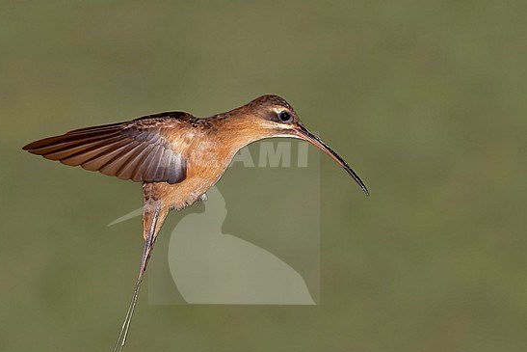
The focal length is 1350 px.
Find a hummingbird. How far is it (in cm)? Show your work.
Position in the image: (176, 158)
Opposite edges: (26, 149), (301, 123)
Span in the image = sqrt((301 - 26)^2 + (149 - 123)^2) = 276 px
Real span: about 9.2 cm
Depth = focal length * real span / span in the image = 1350 * 9.2 / 276 = 45.0 cm
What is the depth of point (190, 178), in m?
0.459
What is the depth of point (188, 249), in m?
0.563
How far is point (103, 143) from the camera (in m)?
0.438
